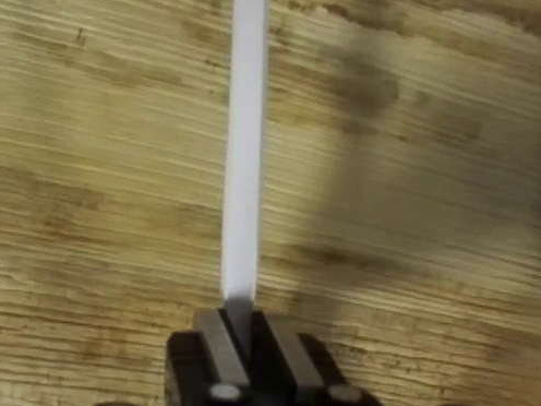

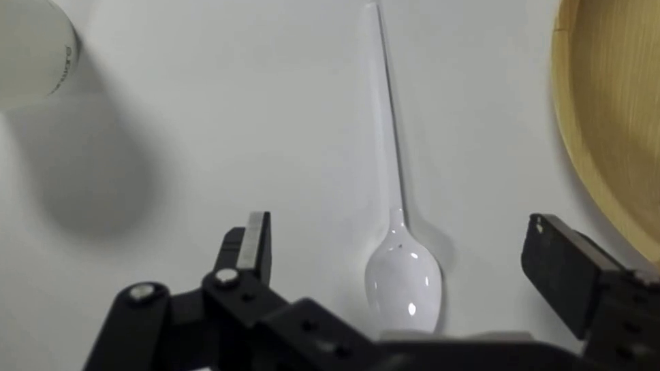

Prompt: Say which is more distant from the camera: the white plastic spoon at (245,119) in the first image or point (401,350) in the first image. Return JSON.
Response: {"estimate": "point (401,350) in the first image"}

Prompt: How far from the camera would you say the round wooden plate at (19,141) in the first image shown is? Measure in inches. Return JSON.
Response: {"estimate_in": 7.8}

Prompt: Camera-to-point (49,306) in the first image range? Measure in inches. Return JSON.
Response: {"estimate_in": 7.9}

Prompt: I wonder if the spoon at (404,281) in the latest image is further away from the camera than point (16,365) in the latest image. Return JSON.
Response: {"estimate": false}

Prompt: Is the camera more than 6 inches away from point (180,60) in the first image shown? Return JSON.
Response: {"estimate": true}

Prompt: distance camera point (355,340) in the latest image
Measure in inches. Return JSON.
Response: {"estimate_in": 3.4}

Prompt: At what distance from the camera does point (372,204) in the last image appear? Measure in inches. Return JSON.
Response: {"estimate_in": 9.2}

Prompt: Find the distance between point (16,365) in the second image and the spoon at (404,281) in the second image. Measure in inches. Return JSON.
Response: {"estimate_in": 9.3}

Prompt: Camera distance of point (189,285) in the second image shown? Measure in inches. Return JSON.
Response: {"estimate_in": 9.9}

